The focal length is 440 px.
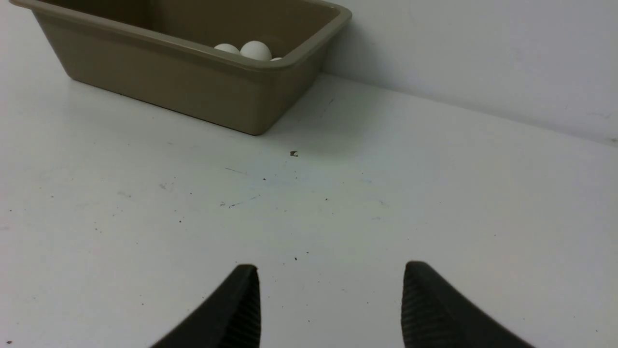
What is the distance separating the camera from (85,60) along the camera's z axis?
464 mm

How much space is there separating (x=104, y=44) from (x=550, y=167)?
0.475m

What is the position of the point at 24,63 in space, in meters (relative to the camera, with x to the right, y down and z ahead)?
(-0.350, -0.142, 0.524)

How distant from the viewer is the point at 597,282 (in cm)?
34.1

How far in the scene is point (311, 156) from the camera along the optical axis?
437 mm

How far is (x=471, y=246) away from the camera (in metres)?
0.358

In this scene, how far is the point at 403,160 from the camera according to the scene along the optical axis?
0.451 metres

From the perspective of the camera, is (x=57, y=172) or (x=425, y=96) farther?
(x=425, y=96)

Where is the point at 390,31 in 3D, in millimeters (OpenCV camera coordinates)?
(91, -189, 554)

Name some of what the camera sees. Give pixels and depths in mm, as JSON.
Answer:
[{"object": "bin", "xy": [159, 79], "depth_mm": 444}]

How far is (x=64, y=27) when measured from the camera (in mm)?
434

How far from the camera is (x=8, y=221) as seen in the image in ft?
1.063

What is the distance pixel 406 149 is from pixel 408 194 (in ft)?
0.262

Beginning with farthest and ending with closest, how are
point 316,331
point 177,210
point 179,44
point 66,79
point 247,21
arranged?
point 247,21 > point 66,79 > point 179,44 > point 177,210 > point 316,331

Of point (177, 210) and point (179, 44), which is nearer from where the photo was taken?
point (177, 210)

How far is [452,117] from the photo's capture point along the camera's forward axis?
540mm

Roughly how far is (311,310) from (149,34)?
0.935ft

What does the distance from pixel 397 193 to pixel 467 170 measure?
94 mm
